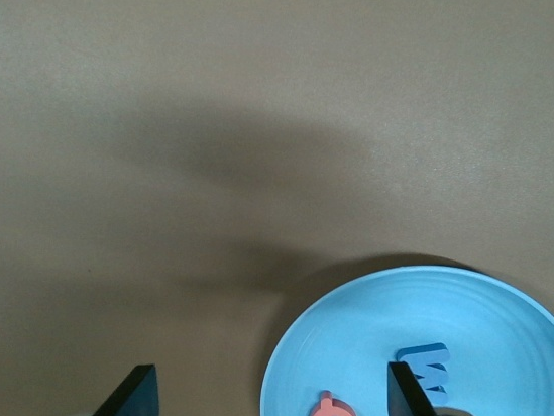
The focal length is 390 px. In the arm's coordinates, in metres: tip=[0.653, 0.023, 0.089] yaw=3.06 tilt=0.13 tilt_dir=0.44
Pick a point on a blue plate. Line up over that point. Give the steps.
Blue plate: pixel (519, 316)
Going straight down, the gripper lands at: (297, 291)
Offset right in the picture ≈ 0.133 m
Offset up in the picture ≈ -0.009 m
Picture right, in the arm's axes = (cos(yaw), sin(yaw)) = (cos(3.06), sin(3.06)) = (-0.997, 0.082)
Picture up, in the arm's axes = (-sin(yaw), cos(yaw)) = (-0.082, -0.997)
Move = offset right × picture right + offset up × picture up = 0.133 × (-0.997, 0.082) + (-0.009) × (-0.082, -0.997) = (-0.132, 0.020) m
New position = tip + move = (0.653, 0.023) + (-0.132, 0.020) = (0.521, 0.043) m
Distance to move = √((-0.132)² + 0.020²) = 0.134 m
Lined up to begin with (within 0.02 m)? 0.134 ≥ 0.02, so no
